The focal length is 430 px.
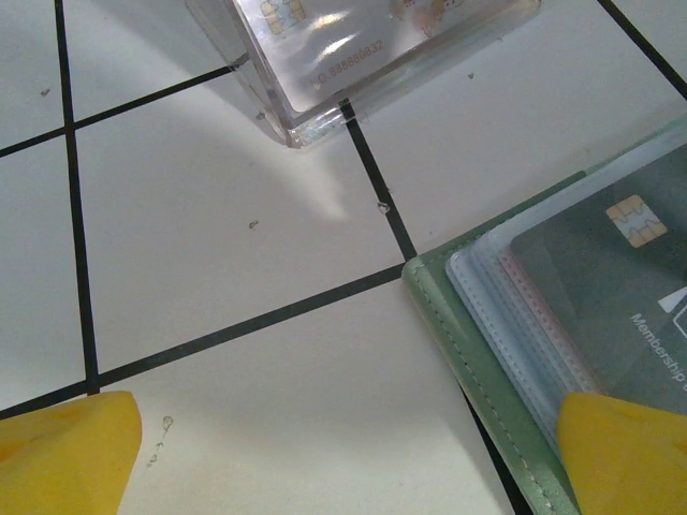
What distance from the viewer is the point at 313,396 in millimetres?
113

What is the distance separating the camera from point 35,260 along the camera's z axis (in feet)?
0.463

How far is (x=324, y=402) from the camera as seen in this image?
11.2 centimetres

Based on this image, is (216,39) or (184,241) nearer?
(184,241)

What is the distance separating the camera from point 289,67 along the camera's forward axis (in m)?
0.128

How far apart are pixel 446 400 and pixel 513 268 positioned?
1.48 inches

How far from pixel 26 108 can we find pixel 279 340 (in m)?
0.146

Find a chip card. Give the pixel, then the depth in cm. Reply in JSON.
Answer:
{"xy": [623, 291], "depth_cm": 10.0}

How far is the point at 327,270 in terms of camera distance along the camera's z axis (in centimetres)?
12.6

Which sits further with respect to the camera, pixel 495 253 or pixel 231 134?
pixel 231 134

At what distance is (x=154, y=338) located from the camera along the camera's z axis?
0.411 ft

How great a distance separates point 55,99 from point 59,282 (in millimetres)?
82

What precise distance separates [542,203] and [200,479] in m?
0.114

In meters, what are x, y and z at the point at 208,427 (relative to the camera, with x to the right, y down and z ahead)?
(-0.036, 0.045, 0.114)

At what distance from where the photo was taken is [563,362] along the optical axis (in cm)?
9.7

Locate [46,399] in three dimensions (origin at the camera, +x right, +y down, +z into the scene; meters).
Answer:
(-0.086, 0.041, 0.123)

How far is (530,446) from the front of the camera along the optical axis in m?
0.096
